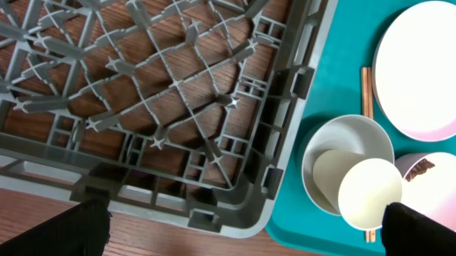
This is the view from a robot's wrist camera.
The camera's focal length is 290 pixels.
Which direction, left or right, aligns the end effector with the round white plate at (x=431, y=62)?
To reach the round white plate at (x=431, y=62), the hand has to go right.

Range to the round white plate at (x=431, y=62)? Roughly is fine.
Relative to the camera, the round white plate at (x=431, y=62) sits at a depth of 40 cm.

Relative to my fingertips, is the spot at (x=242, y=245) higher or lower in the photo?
In the photo, the spot at (x=242, y=245) appears lower than the fingertips.

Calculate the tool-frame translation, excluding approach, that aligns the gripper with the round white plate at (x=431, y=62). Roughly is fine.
The sideways and vertical offset from the gripper's axis to the round white plate at (x=431, y=62) is 26 cm right and 4 cm down.

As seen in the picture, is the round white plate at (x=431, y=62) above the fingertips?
Yes.

